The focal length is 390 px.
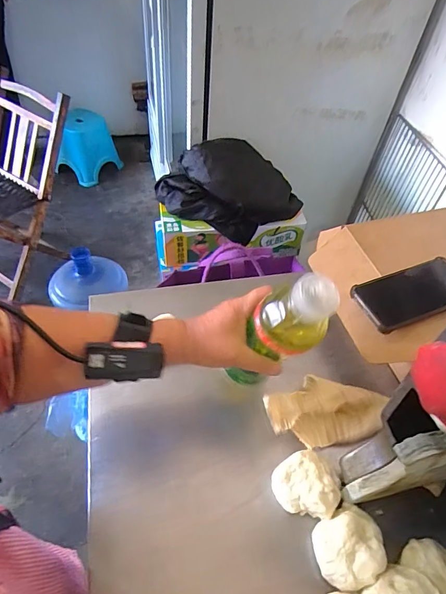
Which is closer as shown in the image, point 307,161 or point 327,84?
point 327,84

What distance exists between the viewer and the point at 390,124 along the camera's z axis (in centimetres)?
109.4

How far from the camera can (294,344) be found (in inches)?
14.73

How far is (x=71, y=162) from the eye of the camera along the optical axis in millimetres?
2070

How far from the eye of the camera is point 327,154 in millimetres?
1124

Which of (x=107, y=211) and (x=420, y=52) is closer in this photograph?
(x=420, y=52)

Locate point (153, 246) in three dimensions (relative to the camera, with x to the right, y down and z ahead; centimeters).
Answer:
(-33.7, -24.3, 188.0)

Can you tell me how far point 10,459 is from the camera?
1171mm

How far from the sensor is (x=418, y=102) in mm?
1001

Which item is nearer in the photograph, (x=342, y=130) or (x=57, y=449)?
(x=342, y=130)

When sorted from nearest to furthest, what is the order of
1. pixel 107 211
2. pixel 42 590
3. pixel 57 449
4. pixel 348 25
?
pixel 42 590 → pixel 348 25 → pixel 57 449 → pixel 107 211

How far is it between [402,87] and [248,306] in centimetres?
95.1

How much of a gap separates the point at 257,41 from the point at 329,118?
261mm

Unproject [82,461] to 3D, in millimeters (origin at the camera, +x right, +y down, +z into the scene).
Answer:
(-433, 506, 1209)

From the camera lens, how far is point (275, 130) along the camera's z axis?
1.231m

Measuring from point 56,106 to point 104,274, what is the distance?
635 millimetres

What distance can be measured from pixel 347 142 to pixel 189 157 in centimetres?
48.8

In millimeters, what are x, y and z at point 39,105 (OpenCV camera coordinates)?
(-609, -637, 1286)

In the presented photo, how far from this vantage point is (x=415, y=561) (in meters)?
0.386

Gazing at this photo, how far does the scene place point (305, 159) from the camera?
44.33 inches

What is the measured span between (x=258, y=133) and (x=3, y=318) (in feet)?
3.633

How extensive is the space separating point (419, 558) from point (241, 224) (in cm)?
70.0

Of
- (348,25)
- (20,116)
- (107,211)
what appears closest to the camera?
(348,25)
